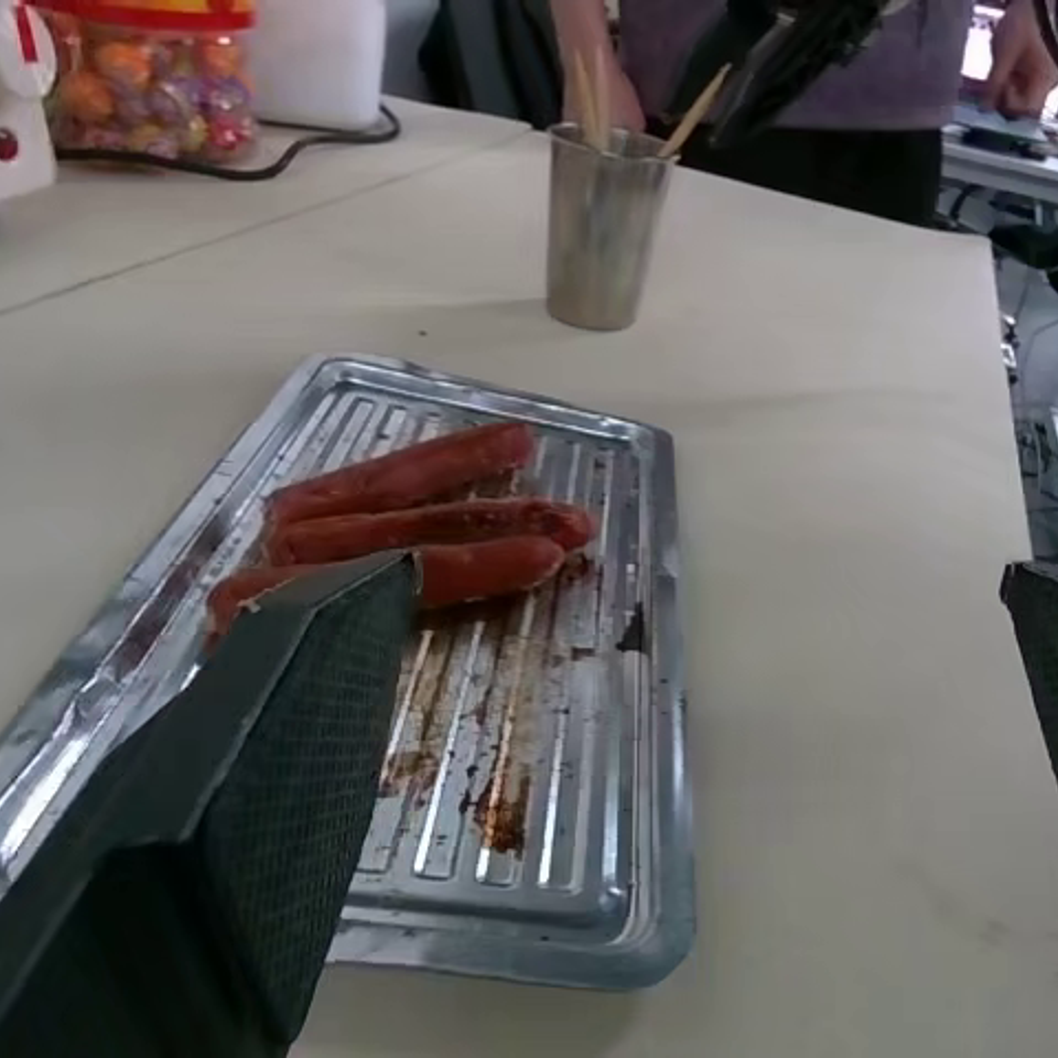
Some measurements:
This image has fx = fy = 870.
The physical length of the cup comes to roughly 3.7 in.
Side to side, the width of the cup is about 2.0 in.
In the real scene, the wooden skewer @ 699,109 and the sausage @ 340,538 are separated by 9.7 in, point to point.
